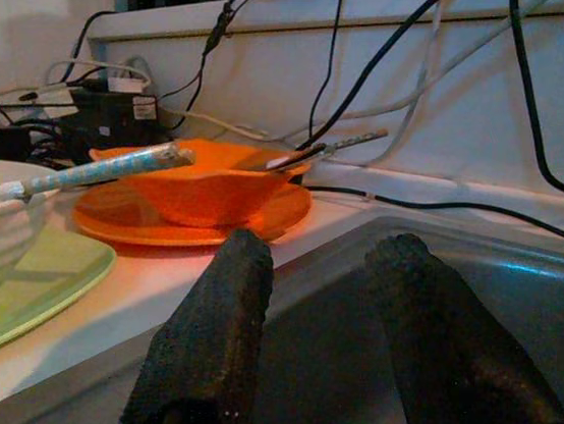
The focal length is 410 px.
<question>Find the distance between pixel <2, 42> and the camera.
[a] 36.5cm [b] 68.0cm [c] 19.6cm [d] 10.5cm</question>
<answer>[b]</answer>
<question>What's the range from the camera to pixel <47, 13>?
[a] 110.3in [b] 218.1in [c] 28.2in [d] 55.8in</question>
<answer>[c]</answer>
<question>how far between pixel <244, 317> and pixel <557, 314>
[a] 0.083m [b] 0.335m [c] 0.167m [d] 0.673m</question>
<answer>[b]</answer>
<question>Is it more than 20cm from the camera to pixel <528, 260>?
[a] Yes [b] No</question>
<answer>[a]</answer>
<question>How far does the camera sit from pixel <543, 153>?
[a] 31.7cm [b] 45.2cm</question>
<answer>[a]</answer>
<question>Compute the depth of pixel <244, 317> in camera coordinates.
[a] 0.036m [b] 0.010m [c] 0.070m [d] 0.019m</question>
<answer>[c]</answer>
